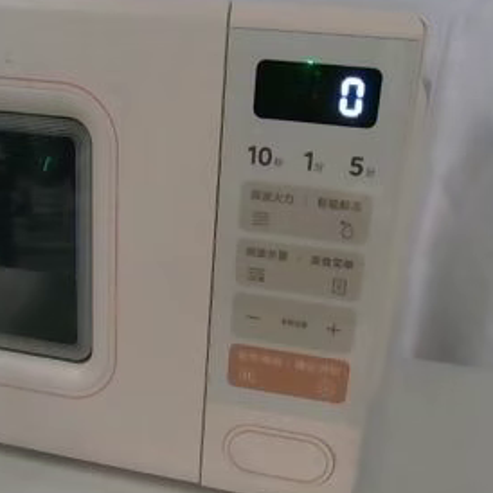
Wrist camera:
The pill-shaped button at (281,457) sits 36.4 cm from the camera.
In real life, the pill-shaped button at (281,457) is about 5.5 cm long.
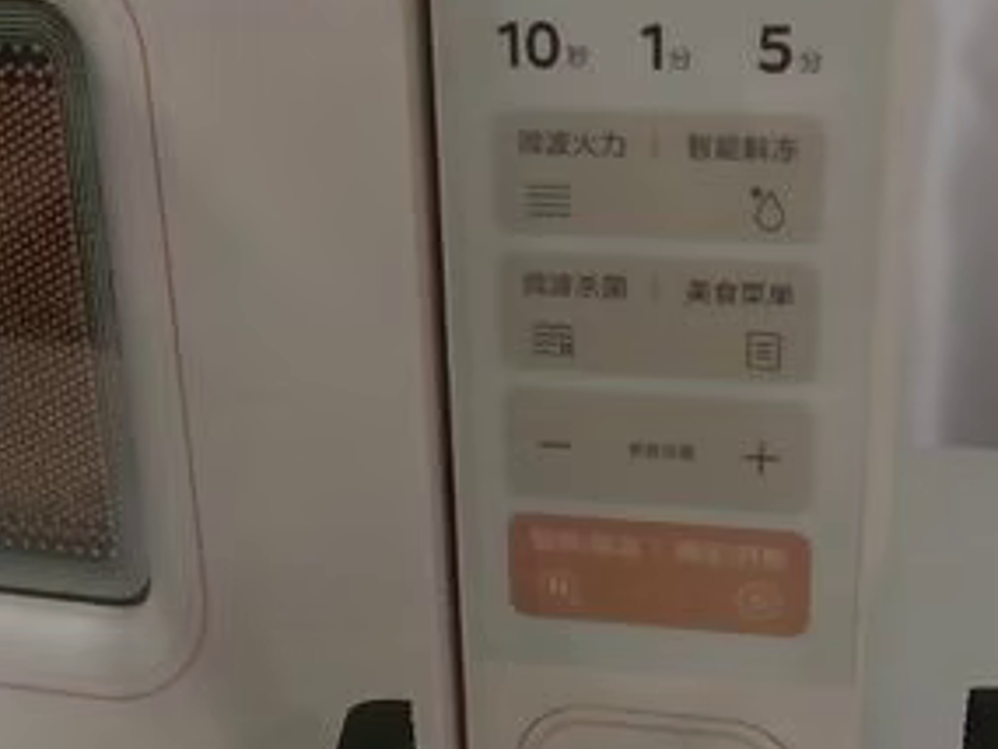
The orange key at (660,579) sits 26.7 cm from the camera.
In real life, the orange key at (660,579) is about 5.9 cm long.
